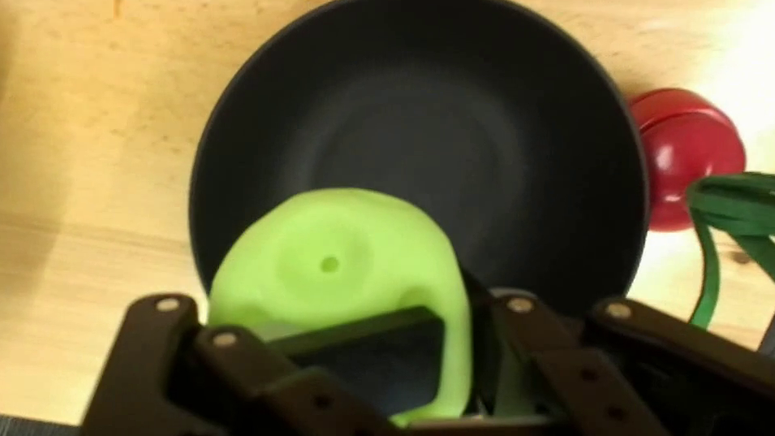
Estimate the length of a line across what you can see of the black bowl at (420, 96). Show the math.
Real span ~ 16.3 cm
Edges: (205, 129), (642, 159)
Span in pixels = sqrt((642 - 205)**2 + (159 - 129)**2) = 438 px
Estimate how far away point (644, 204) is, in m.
0.223
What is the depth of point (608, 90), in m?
0.216
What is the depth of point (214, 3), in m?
0.274
